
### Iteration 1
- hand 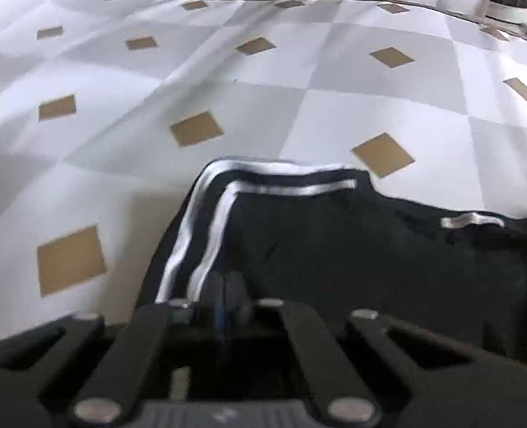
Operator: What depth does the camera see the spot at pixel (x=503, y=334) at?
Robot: 18.7 centimetres

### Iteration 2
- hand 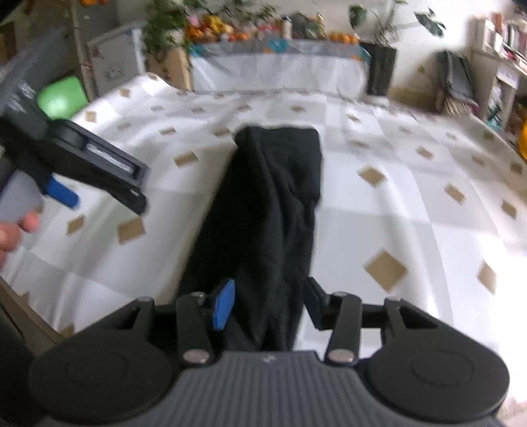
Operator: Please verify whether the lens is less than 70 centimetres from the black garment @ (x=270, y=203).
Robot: yes
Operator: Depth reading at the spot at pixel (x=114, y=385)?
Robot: 3.8 centimetres
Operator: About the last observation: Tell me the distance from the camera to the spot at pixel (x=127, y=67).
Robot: 132.0 centimetres

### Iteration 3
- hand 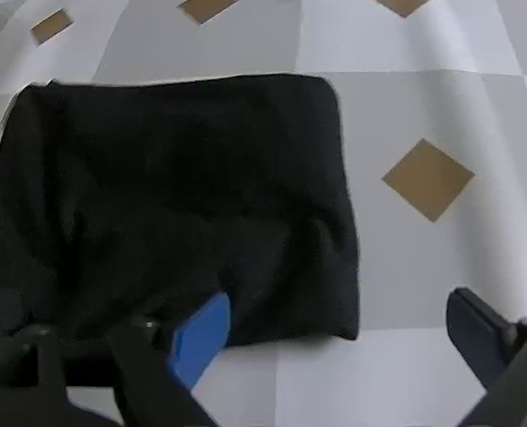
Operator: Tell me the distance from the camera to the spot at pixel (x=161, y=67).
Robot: 36.6 centimetres
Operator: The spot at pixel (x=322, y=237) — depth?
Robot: 24.3 centimetres
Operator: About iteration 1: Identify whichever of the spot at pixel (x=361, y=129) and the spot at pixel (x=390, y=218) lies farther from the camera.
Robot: the spot at pixel (x=361, y=129)
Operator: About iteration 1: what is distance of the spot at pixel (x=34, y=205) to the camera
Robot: 28.2 centimetres
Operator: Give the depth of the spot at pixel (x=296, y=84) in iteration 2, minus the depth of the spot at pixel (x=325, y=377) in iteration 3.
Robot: 124.8 centimetres
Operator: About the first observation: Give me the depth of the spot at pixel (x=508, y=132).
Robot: 37.5 centimetres
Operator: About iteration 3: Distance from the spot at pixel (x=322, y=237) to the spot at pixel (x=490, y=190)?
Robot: 11.2 centimetres
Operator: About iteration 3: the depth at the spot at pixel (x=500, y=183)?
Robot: 26.7 centimetres
